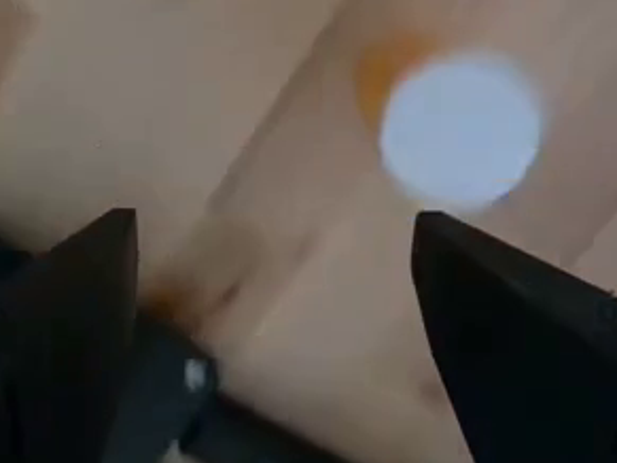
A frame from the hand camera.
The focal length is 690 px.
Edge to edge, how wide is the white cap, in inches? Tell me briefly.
1.8 inches
